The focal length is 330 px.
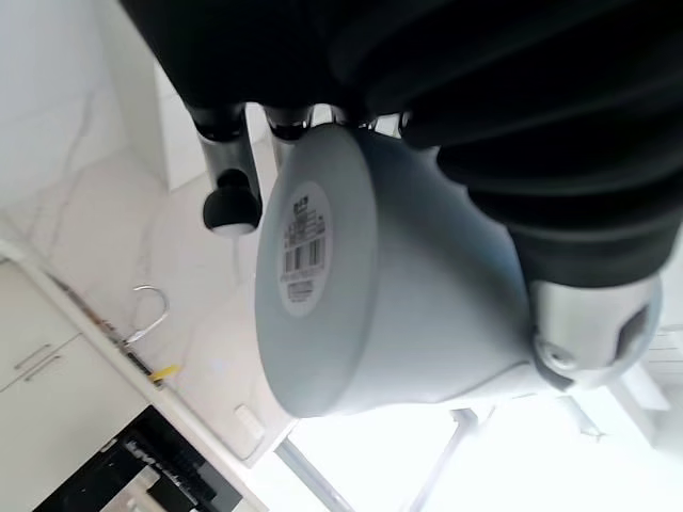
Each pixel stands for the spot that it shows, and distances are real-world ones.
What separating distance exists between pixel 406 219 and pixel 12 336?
5.411ft

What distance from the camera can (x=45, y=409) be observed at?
3.763 feet

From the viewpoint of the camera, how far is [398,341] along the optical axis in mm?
74

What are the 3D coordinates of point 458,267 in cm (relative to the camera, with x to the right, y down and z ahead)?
(2.7, -0.2, 8.0)

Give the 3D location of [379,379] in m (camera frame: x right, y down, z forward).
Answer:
(0.007, 0.024, 0.076)

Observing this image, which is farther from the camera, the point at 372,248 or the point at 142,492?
the point at 142,492

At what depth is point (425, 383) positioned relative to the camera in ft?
0.26

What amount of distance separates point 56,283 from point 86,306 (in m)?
0.19

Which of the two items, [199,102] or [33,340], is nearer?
[199,102]

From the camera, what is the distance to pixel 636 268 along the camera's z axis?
61 millimetres

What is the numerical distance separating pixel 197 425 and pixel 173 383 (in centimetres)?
25.9

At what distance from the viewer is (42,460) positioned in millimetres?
1099

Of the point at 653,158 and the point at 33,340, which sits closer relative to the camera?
the point at 653,158

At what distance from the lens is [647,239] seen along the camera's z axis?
56mm

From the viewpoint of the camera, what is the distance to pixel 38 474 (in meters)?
1.08

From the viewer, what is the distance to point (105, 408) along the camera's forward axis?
121.7 cm

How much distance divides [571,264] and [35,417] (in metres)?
1.62
